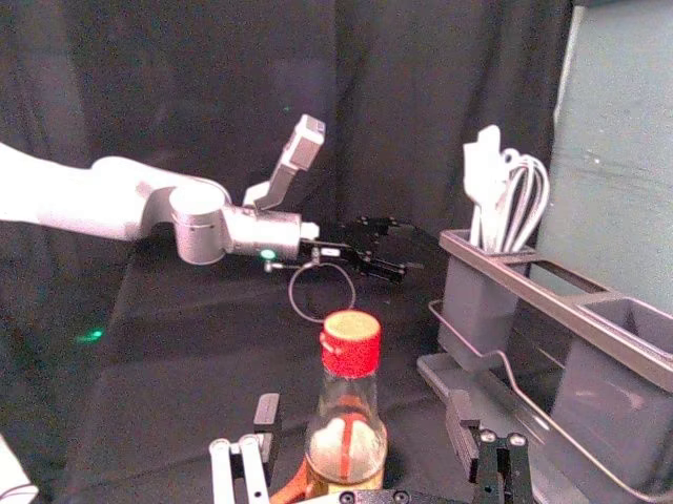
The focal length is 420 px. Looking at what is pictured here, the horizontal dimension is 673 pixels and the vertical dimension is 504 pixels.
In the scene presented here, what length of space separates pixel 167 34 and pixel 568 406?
32.18 inches

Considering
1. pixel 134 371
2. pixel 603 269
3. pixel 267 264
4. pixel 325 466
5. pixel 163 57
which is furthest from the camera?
pixel 603 269

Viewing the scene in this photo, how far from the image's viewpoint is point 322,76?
82.3cm

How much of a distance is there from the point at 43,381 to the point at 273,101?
0.790 m

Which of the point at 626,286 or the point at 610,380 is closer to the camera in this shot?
the point at 610,380

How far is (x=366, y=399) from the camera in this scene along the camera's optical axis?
8.68 inches

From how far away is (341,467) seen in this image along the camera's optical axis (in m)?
0.233

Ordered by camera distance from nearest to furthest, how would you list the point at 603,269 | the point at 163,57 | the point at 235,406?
the point at 235,406 < the point at 163,57 < the point at 603,269

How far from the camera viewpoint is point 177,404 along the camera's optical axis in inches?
15.50

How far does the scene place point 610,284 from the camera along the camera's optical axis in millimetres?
834

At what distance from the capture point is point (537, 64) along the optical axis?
2.870 ft

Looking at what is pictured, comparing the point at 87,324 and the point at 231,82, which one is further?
the point at 87,324

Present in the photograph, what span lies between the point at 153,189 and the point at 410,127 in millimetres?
617

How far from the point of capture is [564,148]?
90.7 centimetres

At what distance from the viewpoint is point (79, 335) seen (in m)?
0.889

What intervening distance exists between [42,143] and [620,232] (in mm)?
1113

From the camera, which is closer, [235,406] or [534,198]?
[235,406]

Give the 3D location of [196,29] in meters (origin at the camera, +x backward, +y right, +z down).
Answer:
(-0.743, -0.252, -0.405)

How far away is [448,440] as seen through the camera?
1.206 ft

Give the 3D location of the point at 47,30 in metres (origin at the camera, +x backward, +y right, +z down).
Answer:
(-0.696, -0.488, -0.377)

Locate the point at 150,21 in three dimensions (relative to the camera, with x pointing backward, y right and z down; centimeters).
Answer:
(-72.3, -32.5, -40.9)

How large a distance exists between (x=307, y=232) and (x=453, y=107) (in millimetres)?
597

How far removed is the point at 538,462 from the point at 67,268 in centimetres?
88.0
